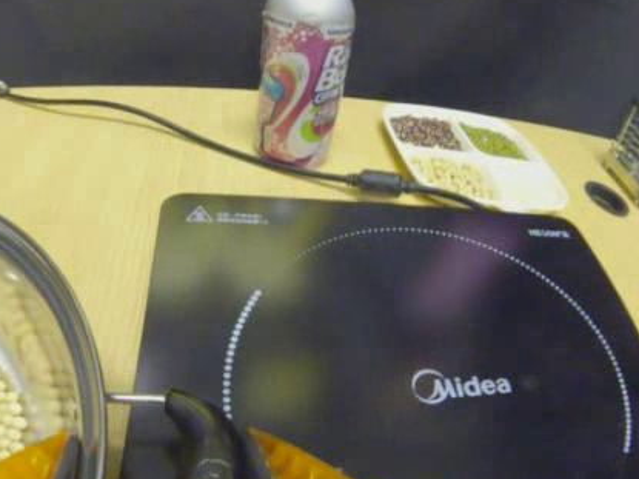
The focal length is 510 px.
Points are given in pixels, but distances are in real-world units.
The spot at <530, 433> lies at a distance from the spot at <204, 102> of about 43 cm.
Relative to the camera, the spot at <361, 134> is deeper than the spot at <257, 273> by 23 cm.
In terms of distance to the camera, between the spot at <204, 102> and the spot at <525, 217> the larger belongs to the spot at <204, 102>.
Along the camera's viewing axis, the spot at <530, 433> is 19 cm out.
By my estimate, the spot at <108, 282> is 26 cm from the camera.
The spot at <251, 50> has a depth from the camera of 60 cm.
